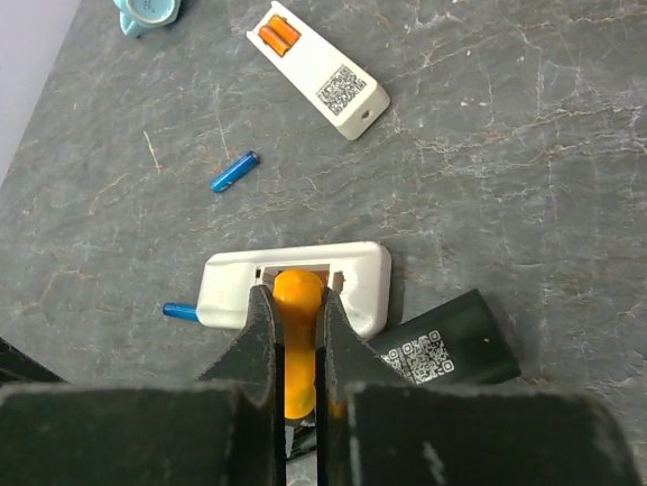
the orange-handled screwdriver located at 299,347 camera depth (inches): 5.1
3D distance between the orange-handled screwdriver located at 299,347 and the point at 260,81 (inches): 10.7
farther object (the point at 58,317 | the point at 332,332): point at 58,317
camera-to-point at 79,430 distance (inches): 1.2
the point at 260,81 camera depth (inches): 13.7
